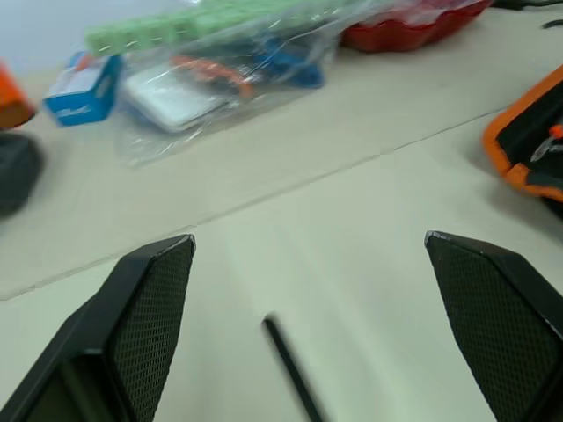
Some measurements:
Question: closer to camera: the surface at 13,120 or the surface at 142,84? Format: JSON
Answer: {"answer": "surface at 142,84"}

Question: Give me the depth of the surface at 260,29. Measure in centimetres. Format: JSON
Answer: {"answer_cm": 33.2}

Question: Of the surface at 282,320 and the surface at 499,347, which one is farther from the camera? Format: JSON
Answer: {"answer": "surface at 282,320"}

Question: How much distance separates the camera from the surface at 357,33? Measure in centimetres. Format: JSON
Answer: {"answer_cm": 36.9}

